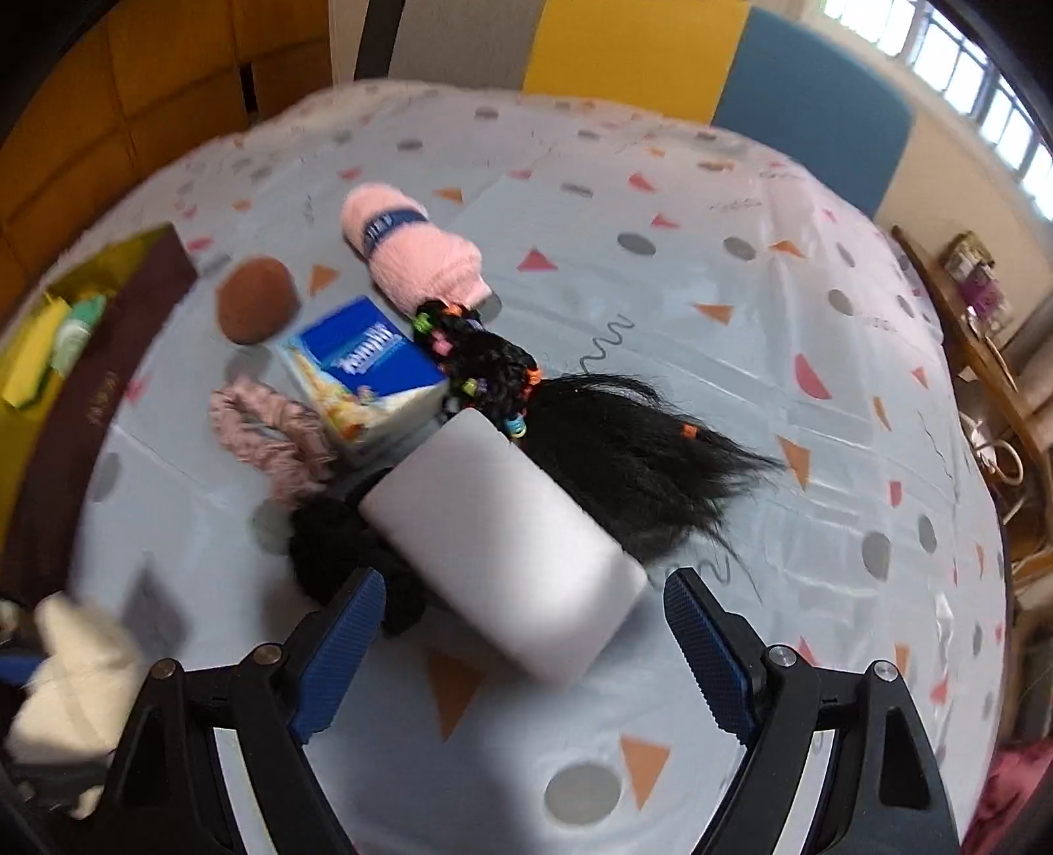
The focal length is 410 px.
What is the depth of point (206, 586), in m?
0.130
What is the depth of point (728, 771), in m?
0.120
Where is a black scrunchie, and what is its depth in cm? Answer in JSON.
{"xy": [328, 552], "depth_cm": 12.6}
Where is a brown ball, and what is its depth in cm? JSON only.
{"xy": [255, 300], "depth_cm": 15.8}
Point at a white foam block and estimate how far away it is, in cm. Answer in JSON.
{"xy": [499, 546], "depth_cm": 13.4}
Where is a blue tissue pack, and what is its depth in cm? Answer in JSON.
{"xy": [362, 375], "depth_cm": 15.7}
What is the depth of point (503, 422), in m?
0.156
